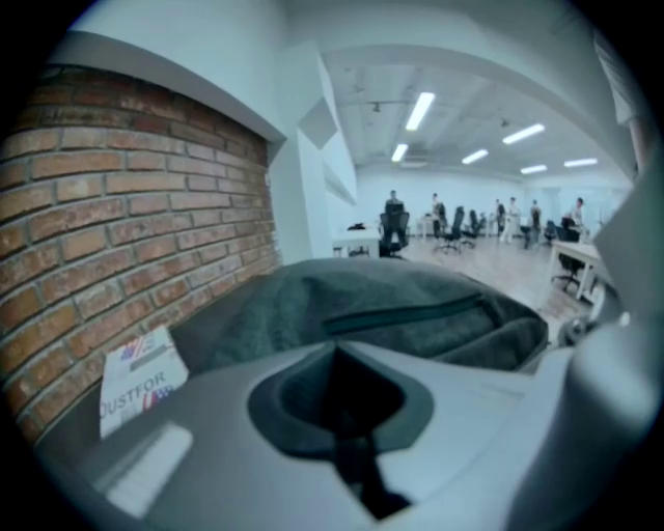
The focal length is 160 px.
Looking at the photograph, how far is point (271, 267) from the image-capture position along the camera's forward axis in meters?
0.766

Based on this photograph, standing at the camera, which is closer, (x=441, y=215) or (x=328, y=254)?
(x=328, y=254)

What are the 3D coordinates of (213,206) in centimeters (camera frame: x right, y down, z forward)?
(-40.4, -20.5, 43.6)

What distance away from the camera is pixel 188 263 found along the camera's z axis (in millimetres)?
357

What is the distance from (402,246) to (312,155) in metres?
2.274

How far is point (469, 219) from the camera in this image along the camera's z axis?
13.000 feet

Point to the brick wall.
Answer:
(126, 229)

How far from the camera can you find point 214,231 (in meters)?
0.447

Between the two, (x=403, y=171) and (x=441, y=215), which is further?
(x=403, y=171)

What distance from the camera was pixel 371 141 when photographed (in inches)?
132.44

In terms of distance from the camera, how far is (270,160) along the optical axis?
27.59 inches

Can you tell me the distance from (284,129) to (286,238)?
57.2cm

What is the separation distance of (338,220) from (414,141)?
357.0 centimetres

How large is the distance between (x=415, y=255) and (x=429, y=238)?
2.071m

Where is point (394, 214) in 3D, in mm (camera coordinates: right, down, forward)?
(1018, -856, 2349)

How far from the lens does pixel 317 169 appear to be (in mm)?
916

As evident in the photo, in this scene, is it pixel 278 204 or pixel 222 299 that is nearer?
pixel 222 299

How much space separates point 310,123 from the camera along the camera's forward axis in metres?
0.672
